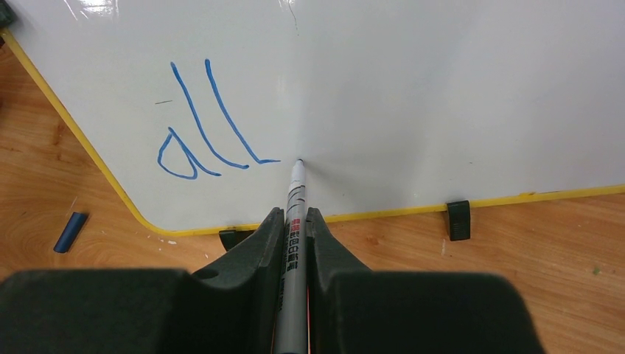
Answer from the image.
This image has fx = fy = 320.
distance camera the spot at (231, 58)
16.2 cm
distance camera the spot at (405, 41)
14.9 cm
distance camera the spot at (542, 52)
14.6 cm
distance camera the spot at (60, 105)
18.9 cm
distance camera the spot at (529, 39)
14.3 cm
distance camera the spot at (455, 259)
22.1 cm
